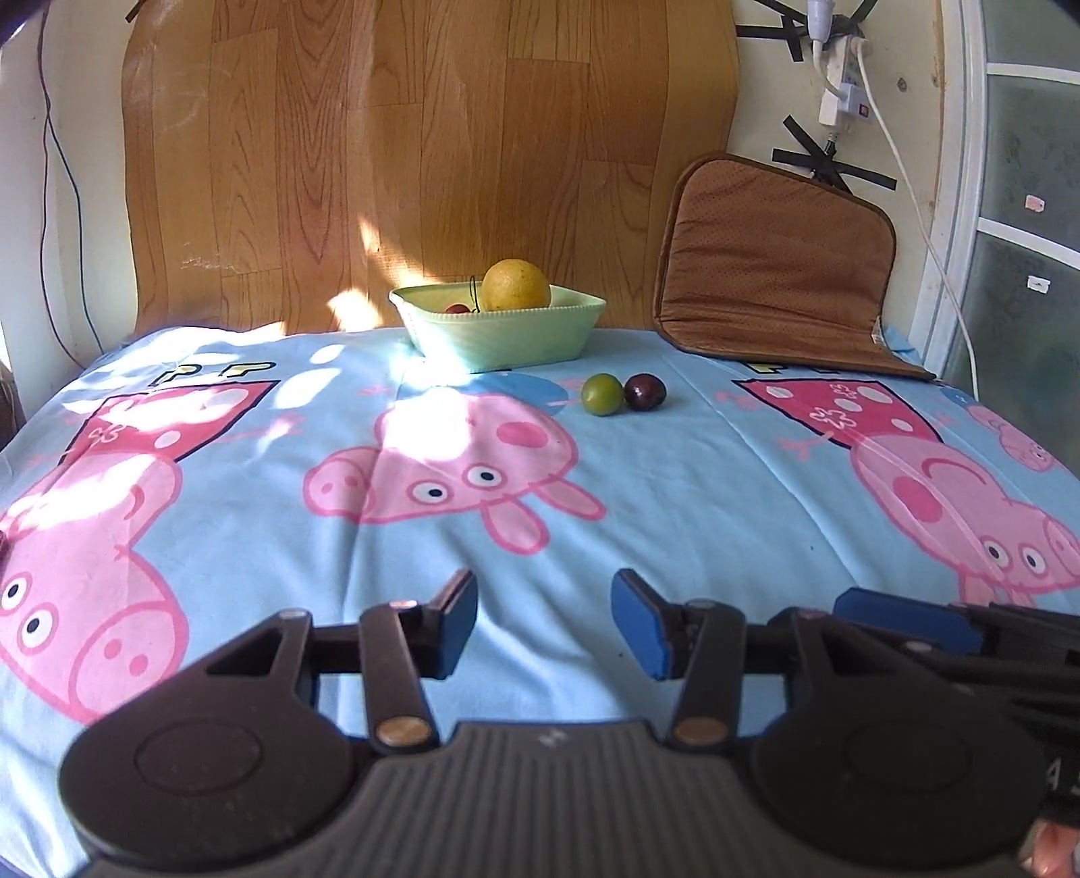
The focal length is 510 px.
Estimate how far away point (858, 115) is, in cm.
43.0
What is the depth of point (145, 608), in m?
0.168
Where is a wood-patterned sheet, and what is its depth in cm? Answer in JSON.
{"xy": [433, 156], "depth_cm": 46.8}
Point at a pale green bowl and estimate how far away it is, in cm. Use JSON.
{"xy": [503, 335], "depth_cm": 39.5}
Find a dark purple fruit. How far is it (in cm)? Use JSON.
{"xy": [645, 392], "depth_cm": 35.1}
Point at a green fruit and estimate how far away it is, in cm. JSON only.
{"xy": [601, 396], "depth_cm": 33.9}
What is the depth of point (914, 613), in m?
0.129
